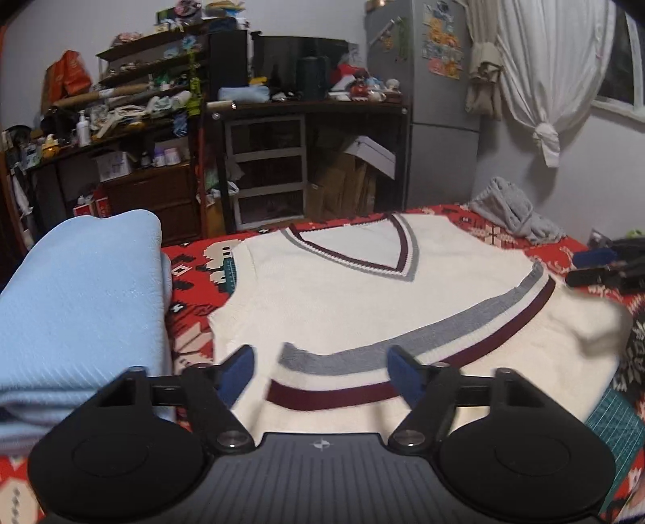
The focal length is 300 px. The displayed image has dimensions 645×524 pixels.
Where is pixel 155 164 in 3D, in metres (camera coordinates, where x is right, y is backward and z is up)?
(-0.842, -1.257, 0.588)

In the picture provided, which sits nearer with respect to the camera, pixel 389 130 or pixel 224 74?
pixel 224 74

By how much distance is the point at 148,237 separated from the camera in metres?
0.280

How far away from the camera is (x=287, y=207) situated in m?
1.760

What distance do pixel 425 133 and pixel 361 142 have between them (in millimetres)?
352

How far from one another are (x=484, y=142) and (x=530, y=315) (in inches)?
67.00

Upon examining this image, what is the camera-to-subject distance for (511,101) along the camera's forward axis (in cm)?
113.4

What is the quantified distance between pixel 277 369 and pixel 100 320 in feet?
0.451

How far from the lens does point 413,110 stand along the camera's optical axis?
1291 mm

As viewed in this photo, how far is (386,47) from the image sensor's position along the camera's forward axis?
1.309m

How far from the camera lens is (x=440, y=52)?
3.691 feet

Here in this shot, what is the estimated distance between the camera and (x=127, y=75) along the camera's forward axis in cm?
110.4

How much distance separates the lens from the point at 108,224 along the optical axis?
0.283 meters

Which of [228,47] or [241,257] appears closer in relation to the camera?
[241,257]

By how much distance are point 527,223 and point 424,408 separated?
1.680 ft

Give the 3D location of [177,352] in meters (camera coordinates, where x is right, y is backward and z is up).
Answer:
(-0.131, -0.245, -0.065)

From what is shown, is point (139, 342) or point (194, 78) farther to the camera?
point (194, 78)

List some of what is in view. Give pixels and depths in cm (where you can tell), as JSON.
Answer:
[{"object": "green cutting mat", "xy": [617, 435]}, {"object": "cream knitted sleeveless vest", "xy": [343, 290], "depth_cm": 31.2}, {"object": "knotted white curtain", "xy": [552, 81]}, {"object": "grey refrigerator", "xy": [440, 101], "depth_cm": 128.6}]
